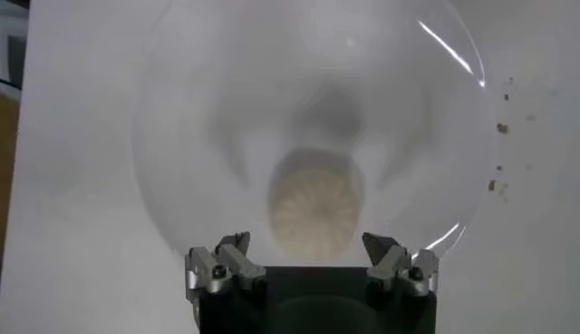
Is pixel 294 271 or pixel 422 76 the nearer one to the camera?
pixel 294 271

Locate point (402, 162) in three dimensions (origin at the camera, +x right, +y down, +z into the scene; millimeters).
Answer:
(102, -5, 277)

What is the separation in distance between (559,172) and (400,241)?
0.565 feet

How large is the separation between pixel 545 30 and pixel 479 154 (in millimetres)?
135

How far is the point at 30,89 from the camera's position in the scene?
26.1 centimetres

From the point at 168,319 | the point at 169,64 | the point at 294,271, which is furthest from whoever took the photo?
the point at 168,319

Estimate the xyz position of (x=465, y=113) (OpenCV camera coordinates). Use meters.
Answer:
(0.157, -0.049, 0.269)

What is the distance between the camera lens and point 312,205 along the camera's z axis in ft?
0.899

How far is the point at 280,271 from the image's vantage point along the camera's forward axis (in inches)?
6.26

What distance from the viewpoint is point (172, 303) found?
274 mm

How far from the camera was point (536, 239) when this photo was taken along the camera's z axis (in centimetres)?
28.9

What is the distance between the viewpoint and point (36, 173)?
264 millimetres

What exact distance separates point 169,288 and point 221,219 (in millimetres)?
83

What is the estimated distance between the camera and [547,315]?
0.293 metres

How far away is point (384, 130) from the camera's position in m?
0.274

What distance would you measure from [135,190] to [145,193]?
0.024m

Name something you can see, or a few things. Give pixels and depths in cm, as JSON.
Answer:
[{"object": "bun", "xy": [316, 211], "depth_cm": 27.4}]

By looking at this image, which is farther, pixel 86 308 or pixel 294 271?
pixel 86 308
